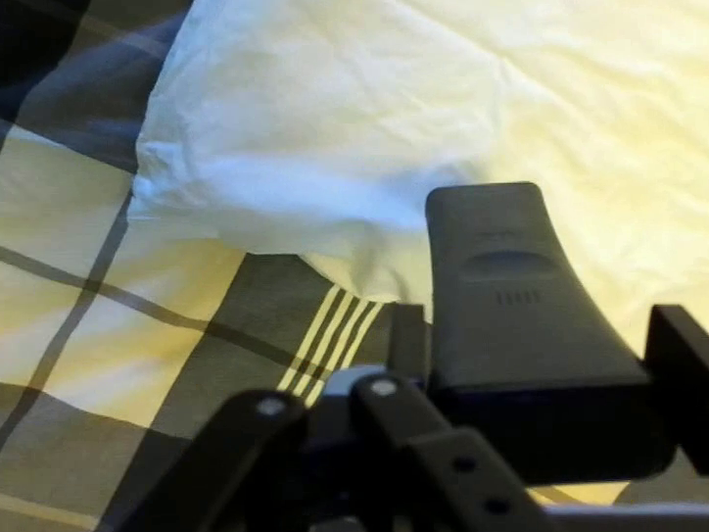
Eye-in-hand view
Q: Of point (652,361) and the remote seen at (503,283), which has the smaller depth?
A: Point (652,361), by the look of it.
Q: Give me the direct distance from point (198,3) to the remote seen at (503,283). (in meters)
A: About 0.280 m, straight-line.
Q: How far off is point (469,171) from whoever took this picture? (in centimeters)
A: Close to 37.8 cm.
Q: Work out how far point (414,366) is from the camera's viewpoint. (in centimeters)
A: 13.3 cm, roughly.
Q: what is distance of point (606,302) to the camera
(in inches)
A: The camera is 15.8 in from point (606,302).
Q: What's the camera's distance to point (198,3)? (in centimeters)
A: Approximately 39.7 cm.
